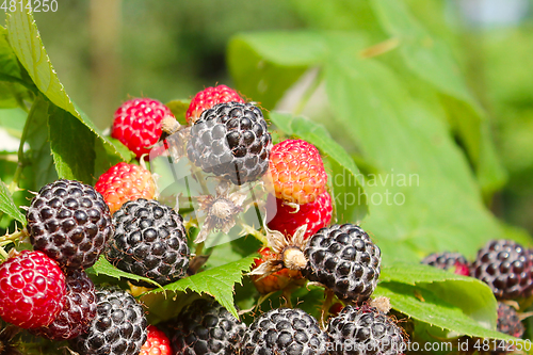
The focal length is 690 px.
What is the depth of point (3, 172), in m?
0.18
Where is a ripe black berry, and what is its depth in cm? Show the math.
Location: (149, 241)
Edges: (120, 207), (180, 277)
Apparent span = sqrt((180 - 120)^2 + (277 - 207)^2) = 92 px
Actual span: about 1.6 cm
Distance = focal length * actual span / apparent span = 690 * 1.6 / 92 = 12.0 cm
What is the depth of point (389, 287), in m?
0.14
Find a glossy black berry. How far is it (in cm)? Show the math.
Location: (69, 223)
Edges: (46, 186), (93, 263)
Apparent span = sqrt((93 - 46)^2 + (263 - 186)^2) = 90 px
Actual span: about 1.5 cm
Distance = focal length * actual span / apparent span = 690 * 1.5 / 90 = 11.5 cm
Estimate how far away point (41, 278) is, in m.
0.11
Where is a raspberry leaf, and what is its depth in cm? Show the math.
Location: (54, 91)
Edges: (12, 14), (91, 180)
Apparent span = sqrt((91 - 12)^2 + (180 - 14)^2) = 184 px
Actual span: about 3.5 cm
Distance = focal length * actual span / apparent span = 690 * 3.5 / 184 = 13.1 cm
